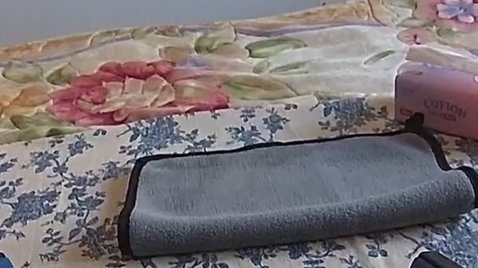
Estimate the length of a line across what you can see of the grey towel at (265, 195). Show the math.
Actual size ≈ 29.2 cm
Edge pixels: (123, 210), (476, 173)
Size in the image = √((476 − 123)² + (210 − 173)²) = 355 px
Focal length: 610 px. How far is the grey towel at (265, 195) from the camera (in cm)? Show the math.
Depth = focal length × actual size ÷ size in the image = 610 × 29.2 ÷ 355 = 50.2 cm
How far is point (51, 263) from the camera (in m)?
0.47
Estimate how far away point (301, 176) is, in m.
0.55
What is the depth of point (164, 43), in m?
1.08
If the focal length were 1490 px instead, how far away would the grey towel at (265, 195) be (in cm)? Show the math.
Depth = focal length × actual size ÷ size in the image = 1490 × 29.2 ÷ 355 = 122.6 cm
